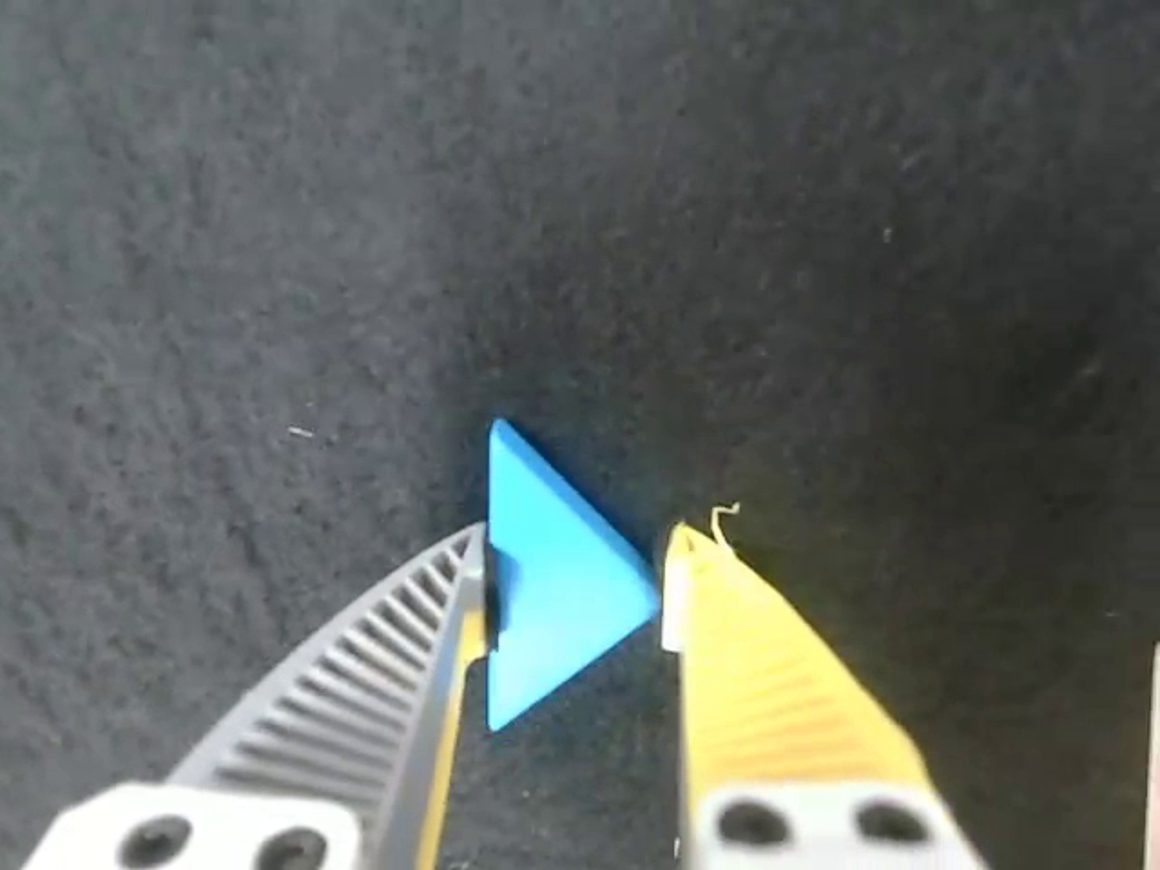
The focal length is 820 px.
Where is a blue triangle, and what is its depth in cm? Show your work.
Position in the image: (553, 580)
Edge pixels: (495, 574), (649, 574)
Span in the image = 649 − 495 = 154 px
Real span ≈ 2.0 cm
Depth = focal length × real span / span in the image = 820 × 2.0 / 154 = 10.6 cm
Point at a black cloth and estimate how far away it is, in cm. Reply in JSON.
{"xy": [816, 272], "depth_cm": 9.7}
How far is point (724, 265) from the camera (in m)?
0.097
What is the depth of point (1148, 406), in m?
0.100
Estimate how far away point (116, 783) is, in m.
0.129
